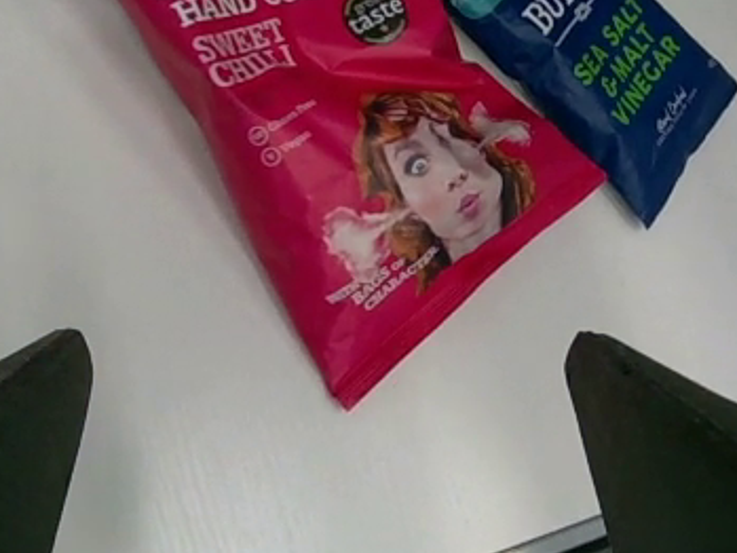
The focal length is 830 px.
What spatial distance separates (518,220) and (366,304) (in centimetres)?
9.8

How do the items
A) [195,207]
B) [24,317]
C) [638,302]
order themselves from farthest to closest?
[638,302]
[195,207]
[24,317]

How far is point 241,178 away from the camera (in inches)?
14.50

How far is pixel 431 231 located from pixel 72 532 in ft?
0.678

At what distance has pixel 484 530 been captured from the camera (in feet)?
1.339

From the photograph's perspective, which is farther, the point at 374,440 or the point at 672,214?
the point at 672,214

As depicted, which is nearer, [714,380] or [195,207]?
[195,207]

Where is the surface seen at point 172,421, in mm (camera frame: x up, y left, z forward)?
(-64, 87, 365)

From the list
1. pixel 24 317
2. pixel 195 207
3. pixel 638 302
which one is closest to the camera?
pixel 24 317

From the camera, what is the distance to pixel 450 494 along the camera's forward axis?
40.6 centimetres

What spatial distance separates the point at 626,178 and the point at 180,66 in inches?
10.28

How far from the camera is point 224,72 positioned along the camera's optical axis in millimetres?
350

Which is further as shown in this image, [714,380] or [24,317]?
[714,380]

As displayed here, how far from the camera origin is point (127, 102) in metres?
0.394

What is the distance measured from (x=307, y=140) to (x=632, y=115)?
0.214 m

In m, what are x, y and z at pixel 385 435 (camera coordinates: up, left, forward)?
(-0.077, -0.008, 0.401)

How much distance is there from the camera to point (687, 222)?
50.6 cm

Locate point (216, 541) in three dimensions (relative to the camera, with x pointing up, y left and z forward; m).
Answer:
(-0.116, 0.066, 0.360)

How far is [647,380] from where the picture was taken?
120mm

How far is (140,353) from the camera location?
1.205ft

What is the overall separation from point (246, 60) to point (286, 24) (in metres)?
0.037

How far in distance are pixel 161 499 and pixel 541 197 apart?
0.240m

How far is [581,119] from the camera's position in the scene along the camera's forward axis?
466 millimetres
